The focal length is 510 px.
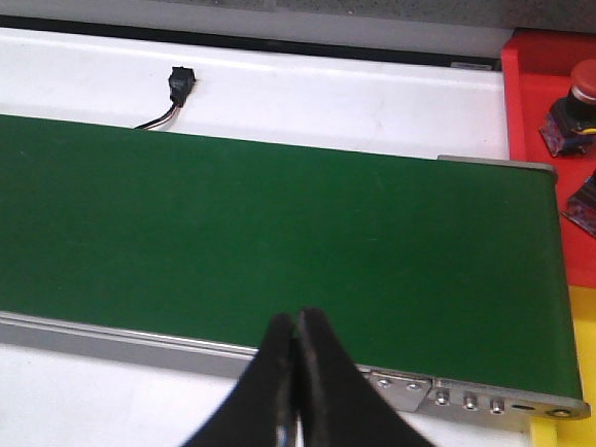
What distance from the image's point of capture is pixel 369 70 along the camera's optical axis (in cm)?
49.2

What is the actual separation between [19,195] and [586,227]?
40.6cm

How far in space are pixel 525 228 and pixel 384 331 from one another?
0.113 meters

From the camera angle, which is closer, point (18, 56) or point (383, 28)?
point (383, 28)

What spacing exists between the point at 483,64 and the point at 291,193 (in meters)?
0.272

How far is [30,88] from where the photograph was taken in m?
0.493

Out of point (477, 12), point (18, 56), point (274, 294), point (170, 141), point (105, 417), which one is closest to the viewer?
point (274, 294)

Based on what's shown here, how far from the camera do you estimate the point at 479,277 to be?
0.301 metres

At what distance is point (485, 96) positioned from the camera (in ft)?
1.541

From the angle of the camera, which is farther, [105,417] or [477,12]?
[477,12]

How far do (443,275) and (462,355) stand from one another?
4.8cm

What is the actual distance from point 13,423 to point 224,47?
14.85 inches

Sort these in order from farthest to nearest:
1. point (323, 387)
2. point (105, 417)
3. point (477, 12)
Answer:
point (477, 12), point (105, 417), point (323, 387)

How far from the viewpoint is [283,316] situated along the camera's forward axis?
0.110 m

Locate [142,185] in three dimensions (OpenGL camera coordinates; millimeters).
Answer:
(-105, 25, -343)

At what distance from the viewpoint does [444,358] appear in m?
0.277

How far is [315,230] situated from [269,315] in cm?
6.3

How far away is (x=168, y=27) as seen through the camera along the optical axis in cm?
51.8

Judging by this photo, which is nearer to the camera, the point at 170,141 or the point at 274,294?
the point at 274,294

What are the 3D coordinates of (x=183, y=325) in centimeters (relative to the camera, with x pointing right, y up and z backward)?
(-6.5, -5.8, -29.1)

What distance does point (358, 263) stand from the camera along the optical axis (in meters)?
0.308

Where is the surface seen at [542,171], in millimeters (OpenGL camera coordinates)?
(161, 34, -338)

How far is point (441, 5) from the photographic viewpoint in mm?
429
